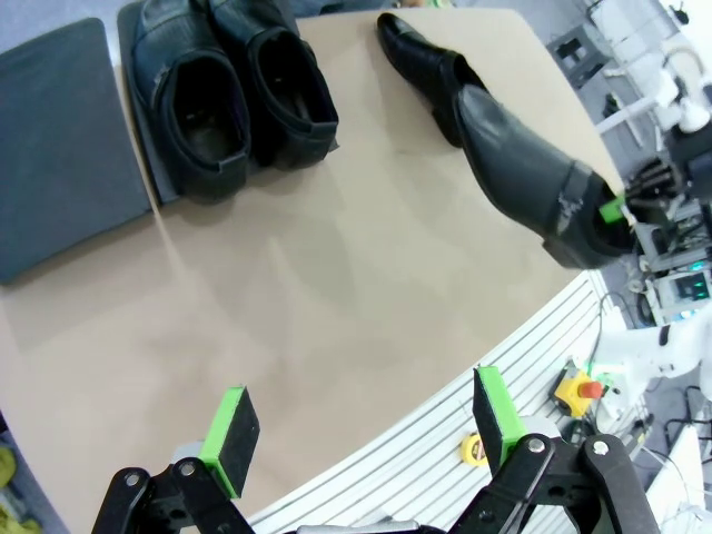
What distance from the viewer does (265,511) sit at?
1.730ft

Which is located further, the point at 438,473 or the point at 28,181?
the point at 438,473

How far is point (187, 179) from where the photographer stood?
330 millimetres

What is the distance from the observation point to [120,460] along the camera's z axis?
1.170 feet

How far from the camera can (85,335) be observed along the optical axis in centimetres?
37.1

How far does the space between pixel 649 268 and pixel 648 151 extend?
4.009 ft

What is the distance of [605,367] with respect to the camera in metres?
0.768

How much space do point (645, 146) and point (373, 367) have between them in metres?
3.439

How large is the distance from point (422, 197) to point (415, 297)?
0.147m

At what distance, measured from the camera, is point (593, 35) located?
2.006 m

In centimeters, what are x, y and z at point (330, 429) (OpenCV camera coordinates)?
(-3.4, 18.7, 45.4)

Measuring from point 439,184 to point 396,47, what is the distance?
0.780 feet

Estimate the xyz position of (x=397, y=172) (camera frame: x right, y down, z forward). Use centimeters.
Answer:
(5.5, -14.2, 56.2)

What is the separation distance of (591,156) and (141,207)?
2.839ft

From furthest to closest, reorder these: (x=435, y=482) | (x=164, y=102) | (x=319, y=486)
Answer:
(x=435, y=482)
(x=319, y=486)
(x=164, y=102)

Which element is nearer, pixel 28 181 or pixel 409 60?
pixel 28 181

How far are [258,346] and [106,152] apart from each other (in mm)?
271

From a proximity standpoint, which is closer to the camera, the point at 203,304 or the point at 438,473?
the point at 203,304

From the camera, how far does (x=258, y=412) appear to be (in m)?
0.428

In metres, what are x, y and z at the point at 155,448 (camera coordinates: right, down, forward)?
(-0.225, 0.194, 0.375)

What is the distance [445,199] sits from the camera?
1.917ft

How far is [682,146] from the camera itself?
30.3 cm

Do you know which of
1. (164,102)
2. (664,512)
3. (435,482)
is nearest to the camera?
(164,102)
